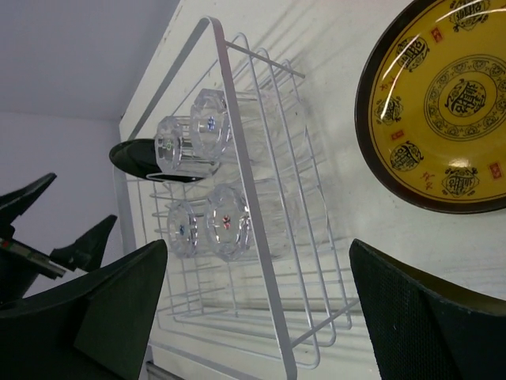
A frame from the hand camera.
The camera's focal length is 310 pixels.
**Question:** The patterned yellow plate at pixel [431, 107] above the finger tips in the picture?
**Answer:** yes

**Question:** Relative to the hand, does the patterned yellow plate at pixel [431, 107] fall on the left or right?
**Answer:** right

